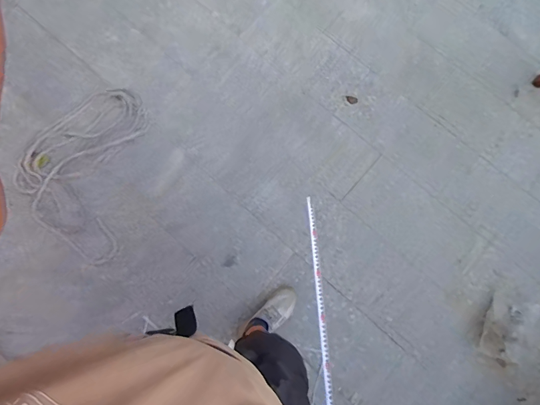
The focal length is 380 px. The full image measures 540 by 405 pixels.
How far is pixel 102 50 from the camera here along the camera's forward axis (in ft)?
5.485

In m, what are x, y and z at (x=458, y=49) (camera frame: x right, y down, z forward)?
(0.896, -0.724, 1.787)

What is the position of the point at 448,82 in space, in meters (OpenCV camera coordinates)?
(0.819, -0.552, 1.733)

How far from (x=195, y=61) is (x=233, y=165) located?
1.759 feet

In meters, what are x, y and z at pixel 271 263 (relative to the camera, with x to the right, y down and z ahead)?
(0.004, 0.254, 1.569)

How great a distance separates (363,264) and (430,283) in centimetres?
28.0

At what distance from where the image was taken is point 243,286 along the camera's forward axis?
1564 mm

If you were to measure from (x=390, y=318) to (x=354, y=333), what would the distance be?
15.7 cm

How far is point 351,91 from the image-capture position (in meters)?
1.706

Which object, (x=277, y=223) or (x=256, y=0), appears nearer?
(x=277, y=223)

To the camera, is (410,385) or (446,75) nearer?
(410,385)

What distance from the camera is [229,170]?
5.346 ft

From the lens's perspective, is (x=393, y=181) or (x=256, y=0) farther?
(x=256, y=0)

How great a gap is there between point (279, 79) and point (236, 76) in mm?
201

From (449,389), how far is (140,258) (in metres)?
1.338

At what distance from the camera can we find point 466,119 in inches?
67.31

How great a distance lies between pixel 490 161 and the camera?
165.7cm

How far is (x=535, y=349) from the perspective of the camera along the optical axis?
57.18 inches

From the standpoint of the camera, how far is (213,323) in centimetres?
153.4

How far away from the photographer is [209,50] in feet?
5.744

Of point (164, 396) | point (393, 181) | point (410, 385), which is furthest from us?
point (393, 181)

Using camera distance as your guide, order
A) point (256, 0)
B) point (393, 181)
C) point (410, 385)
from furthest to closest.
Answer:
1. point (256, 0)
2. point (393, 181)
3. point (410, 385)

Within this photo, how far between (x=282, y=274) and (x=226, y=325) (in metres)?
0.307
